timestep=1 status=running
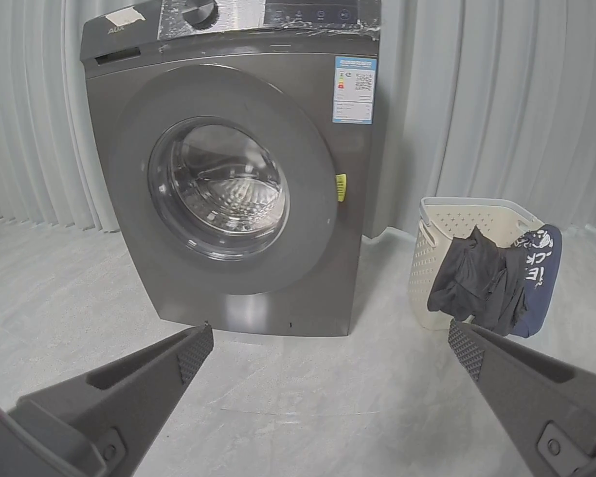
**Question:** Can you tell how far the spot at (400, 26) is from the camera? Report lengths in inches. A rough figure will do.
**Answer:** 25

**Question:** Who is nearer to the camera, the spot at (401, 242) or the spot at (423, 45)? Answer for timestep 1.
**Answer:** spot at (423, 45)

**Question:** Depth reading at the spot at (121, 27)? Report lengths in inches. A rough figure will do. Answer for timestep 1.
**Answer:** 12

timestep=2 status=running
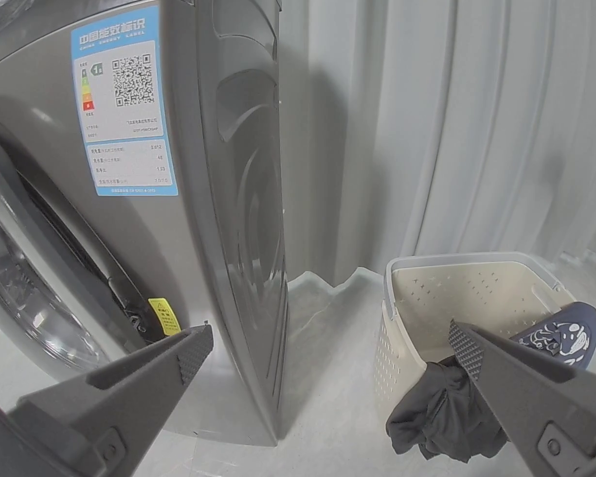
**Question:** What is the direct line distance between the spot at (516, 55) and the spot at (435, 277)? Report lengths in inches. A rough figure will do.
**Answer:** 28

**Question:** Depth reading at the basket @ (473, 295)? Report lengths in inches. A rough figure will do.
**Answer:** 21

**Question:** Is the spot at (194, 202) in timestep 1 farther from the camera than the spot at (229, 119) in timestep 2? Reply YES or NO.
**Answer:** YES

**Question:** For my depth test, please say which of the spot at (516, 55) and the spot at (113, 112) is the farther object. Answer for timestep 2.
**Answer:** spot at (516, 55)

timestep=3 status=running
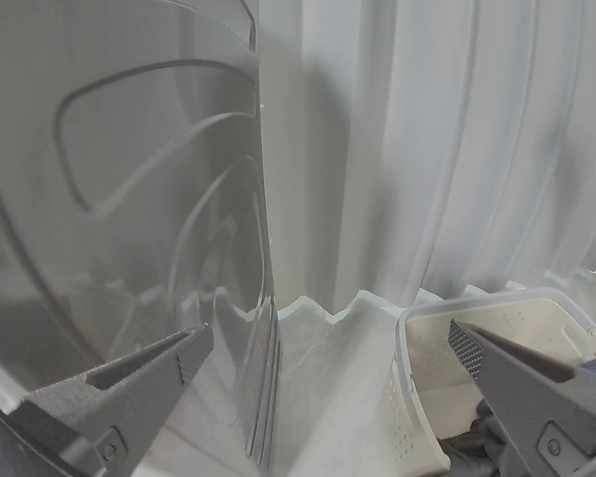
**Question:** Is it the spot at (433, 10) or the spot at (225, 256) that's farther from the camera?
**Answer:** spot at (433, 10)

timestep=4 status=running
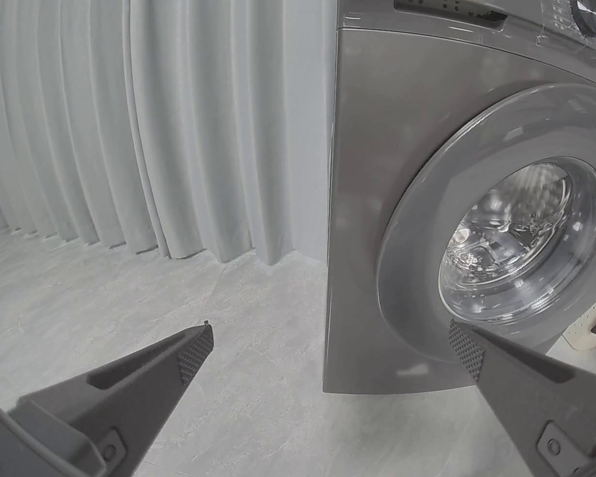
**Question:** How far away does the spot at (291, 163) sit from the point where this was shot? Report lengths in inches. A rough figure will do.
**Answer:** 33

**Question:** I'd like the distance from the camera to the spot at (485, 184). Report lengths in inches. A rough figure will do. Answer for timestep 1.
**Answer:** 39

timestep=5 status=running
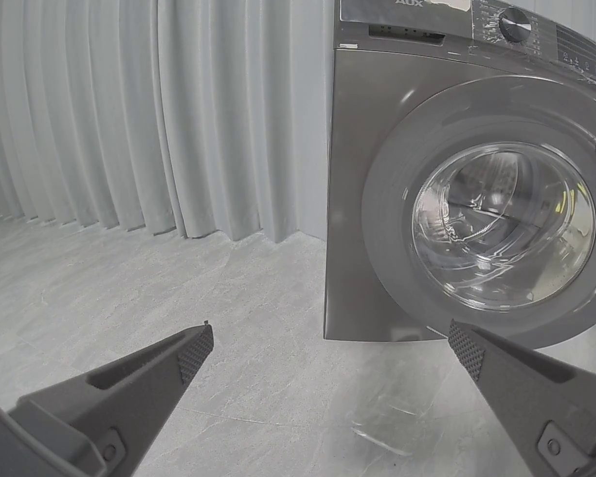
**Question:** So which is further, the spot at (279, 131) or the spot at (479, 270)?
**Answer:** spot at (279, 131)

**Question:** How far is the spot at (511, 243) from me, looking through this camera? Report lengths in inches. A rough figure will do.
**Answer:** 18

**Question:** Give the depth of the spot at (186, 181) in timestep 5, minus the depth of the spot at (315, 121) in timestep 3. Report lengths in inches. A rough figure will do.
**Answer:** 19

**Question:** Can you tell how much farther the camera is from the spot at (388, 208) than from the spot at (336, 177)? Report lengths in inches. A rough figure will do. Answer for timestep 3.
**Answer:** 4

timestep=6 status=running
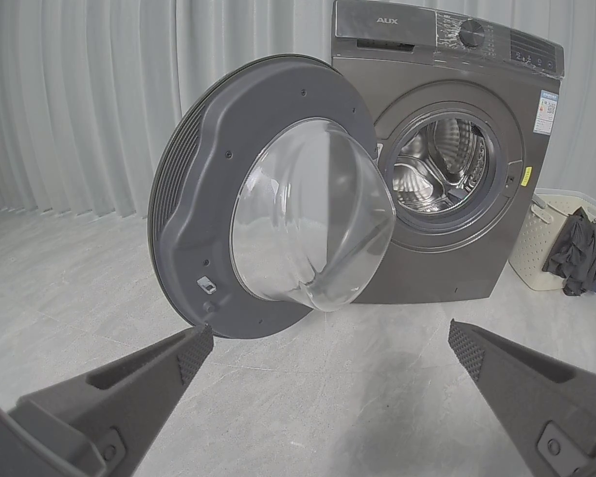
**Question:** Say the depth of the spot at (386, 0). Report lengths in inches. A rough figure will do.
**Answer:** 26

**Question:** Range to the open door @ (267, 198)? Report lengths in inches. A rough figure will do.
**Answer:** 11

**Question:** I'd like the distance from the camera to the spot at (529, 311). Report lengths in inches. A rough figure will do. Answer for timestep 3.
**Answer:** 15

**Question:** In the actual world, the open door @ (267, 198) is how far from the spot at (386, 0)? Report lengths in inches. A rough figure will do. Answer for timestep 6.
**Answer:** 40

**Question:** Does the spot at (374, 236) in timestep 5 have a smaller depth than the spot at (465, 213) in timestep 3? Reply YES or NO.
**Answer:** YES

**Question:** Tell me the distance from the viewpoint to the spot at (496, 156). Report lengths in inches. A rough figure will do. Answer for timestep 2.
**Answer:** 26

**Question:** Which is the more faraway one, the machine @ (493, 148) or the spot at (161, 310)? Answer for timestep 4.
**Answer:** spot at (161, 310)

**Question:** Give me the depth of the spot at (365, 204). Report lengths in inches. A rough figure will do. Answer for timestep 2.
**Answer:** 30

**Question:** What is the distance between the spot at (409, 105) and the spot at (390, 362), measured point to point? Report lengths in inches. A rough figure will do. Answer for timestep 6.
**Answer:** 26

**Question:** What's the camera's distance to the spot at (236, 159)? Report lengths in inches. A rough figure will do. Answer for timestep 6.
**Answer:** 10

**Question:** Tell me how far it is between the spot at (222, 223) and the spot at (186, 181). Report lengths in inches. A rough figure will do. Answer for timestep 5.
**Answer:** 10

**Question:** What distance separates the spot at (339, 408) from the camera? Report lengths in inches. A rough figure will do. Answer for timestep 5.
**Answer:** 22

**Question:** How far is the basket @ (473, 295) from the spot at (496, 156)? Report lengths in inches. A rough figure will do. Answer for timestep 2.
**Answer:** 19

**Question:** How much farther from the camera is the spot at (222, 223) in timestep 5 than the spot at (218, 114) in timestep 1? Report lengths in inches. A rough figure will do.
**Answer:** 30

